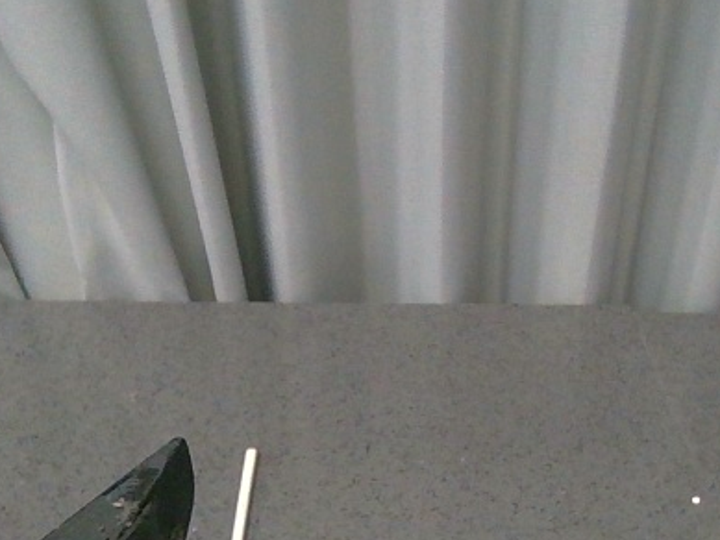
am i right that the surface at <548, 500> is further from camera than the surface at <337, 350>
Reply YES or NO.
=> NO
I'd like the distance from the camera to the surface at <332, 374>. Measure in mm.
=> The range from the camera to the surface at <332, 374> is 588 millimeters.
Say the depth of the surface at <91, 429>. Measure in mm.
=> From the viewpoint of this photo, the surface at <91, 429> is 545 millimeters away.
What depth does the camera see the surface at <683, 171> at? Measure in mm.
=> The estimated depth of the surface at <683, 171> from the camera is 626 millimeters.
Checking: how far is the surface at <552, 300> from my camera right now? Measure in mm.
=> The distance between the camera and the surface at <552, 300> comes out to 690 millimeters.
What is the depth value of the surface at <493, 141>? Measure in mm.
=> Judging by eye, the surface at <493, 141> is 649 millimeters from the camera.
